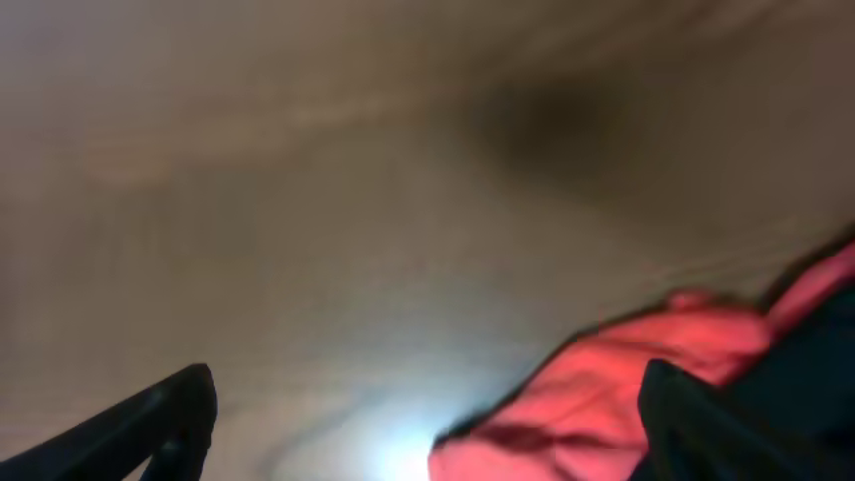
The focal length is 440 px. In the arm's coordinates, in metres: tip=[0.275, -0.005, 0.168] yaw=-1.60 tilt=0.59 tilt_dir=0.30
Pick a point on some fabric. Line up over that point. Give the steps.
Fabric: pixel (563, 434)
Where the gripper would land: (485, 330)
Gap right in the image ≈ 0.044 m
Gap up in the image ≈ -0.055 m
Image right, in the arm's axes = (cos(yaw), sin(yaw)) = (cos(-1.60), sin(-1.60)) = (-0.029, -1.000)
Image up, in the arm's axes = (-sin(yaw), cos(yaw)) = (1.000, -0.029)
Move = gap right × image right + gap up × image up = 0.044 × (-0.029, -1.000) + (-0.055) × (1.000, -0.029) = (-0.056, -0.042) m
New position = tip + move = (0.275, -0.005) + (-0.056, -0.042) = (0.219, -0.047) m
Distance to move = √((-0.056)² + (-0.042)²) = 0.070 m
Lined up to begin with (within 0.02 m)? 0.070 ≥ 0.02, so no
